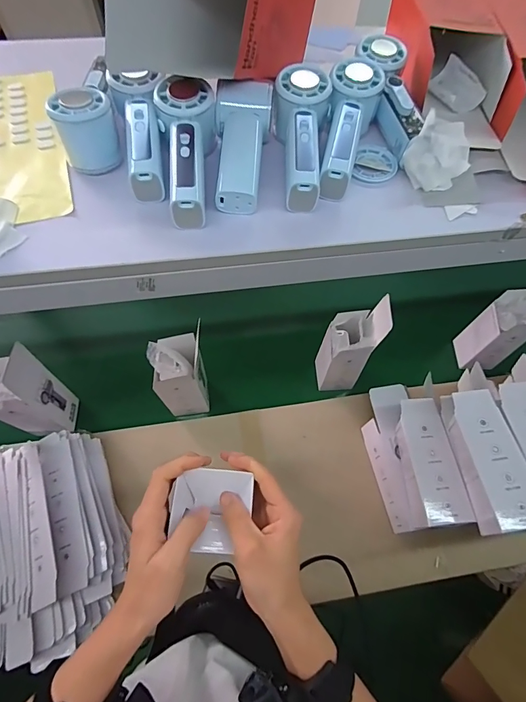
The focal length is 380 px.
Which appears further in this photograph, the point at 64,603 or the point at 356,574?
the point at 356,574

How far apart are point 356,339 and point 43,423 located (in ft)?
1.900

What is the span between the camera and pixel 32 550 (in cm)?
56.2

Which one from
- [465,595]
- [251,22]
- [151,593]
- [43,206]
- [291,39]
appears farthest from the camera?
[465,595]

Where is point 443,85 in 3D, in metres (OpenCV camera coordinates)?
(0.219, -0.322, 0.466)

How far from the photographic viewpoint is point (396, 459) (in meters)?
0.669

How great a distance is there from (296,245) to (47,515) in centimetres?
54.2

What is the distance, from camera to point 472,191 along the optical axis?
40.7 centimetres

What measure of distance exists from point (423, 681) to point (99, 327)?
1510 millimetres

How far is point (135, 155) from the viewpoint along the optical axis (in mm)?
363

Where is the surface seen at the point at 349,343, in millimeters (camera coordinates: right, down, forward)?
(150, -12, 668)

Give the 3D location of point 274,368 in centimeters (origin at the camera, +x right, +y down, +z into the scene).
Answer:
(3.4, 5.1, 109.3)

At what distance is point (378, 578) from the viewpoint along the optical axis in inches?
25.41

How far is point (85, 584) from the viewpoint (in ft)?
1.857

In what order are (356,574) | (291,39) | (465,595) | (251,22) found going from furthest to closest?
(465,595) → (356,574) → (291,39) → (251,22)

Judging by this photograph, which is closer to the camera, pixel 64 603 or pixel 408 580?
pixel 64 603

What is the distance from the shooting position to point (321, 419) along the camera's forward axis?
0.768 meters

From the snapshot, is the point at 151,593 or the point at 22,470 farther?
the point at 22,470

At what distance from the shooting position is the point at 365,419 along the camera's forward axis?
2.491 feet

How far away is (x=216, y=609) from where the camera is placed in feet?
1.538

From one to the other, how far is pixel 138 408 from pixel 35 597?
43.8 cm

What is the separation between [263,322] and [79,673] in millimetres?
805

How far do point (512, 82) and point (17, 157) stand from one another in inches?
20.67
